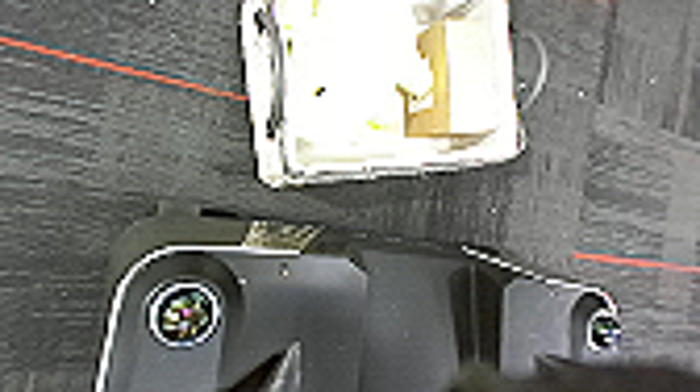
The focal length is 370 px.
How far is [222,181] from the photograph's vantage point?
588mm

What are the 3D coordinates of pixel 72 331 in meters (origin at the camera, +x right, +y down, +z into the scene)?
(-0.379, 0.174, 0.517)

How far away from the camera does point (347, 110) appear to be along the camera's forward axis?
17.41 inches

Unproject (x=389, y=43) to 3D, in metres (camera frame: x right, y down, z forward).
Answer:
(0.058, -0.211, 0.483)

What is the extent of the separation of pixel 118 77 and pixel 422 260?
49.3 cm

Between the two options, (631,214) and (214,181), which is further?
(631,214)

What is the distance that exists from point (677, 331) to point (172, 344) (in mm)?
1488

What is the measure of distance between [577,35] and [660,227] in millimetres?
631

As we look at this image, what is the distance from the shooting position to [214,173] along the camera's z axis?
0.58m

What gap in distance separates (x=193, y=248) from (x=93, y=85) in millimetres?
349

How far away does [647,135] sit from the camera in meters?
1.04

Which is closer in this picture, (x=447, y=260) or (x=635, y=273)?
(x=447, y=260)

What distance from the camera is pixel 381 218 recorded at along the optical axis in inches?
27.98

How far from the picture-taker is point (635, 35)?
3.277 ft

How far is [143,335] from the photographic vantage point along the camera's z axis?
12.09 inches

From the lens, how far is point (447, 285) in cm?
49.7

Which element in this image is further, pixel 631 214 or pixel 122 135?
pixel 631 214
